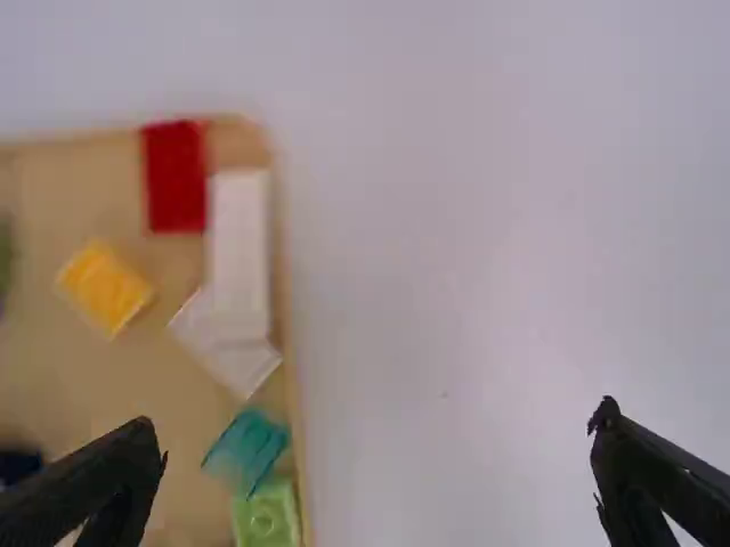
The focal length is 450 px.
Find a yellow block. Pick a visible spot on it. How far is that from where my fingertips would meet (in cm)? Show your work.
Where the fingertips would meet: pixel (377, 439), depth: about 9.5 cm
Yellow block: pixel (106, 286), depth: about 25.3 cm
Forward = object depth - fingertip depth = 25.3 - 9.5 = 15.8 cm
Right of the fingertips: about -15.4 cm
Down from the fingertips: about -2.9 cm
Total distance = sqrt(forward^2 + right^2 + down^2) = sqrt(15.8^2 + (-15.4)^2 + (-2.9)^2) = 22.3 cm
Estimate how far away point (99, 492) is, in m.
0.075
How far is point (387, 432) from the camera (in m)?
0.266
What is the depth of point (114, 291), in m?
0.253
